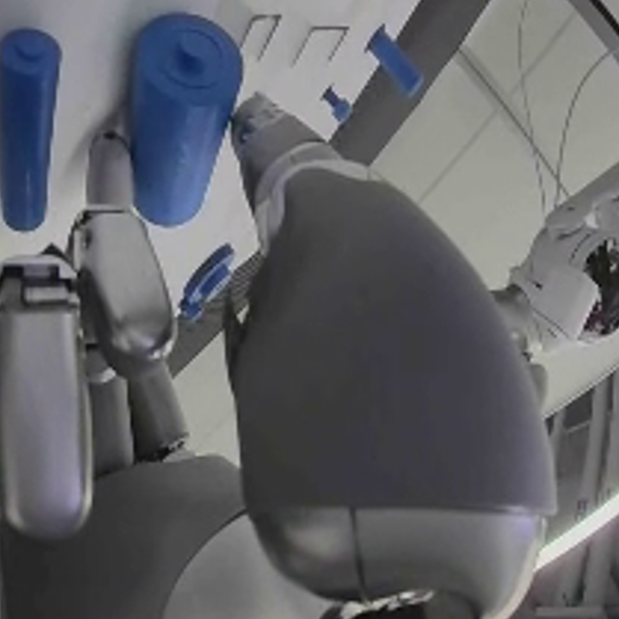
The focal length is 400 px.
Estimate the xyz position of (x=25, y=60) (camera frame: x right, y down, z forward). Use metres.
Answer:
(-0.058, -0.041, 0.060)

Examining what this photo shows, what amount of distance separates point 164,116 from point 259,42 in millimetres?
53

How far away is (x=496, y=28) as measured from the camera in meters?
1.309

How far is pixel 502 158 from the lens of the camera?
1.526 meters

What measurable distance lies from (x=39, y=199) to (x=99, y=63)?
3.7 cm

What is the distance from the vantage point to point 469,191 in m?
1.645

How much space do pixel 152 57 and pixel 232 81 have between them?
24mm

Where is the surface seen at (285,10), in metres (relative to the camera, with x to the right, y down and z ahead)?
(-0.006, -0.102, 0.152)

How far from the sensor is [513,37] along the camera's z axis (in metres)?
1.284

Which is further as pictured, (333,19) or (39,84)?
(333,19)

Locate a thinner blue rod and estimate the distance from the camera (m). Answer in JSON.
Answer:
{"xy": [28, 128], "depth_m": 0.069}

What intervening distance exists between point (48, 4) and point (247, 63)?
8.1 cm

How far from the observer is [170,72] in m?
0.095

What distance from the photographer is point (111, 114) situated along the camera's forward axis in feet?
0.367

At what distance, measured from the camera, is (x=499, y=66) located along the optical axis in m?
1.373

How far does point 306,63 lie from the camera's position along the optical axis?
0.164m

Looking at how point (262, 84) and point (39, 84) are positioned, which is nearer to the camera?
point (39, 84)

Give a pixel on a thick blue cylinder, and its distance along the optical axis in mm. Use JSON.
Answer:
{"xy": [179, 114], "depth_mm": 99}

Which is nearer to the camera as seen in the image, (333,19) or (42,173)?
(42,173)
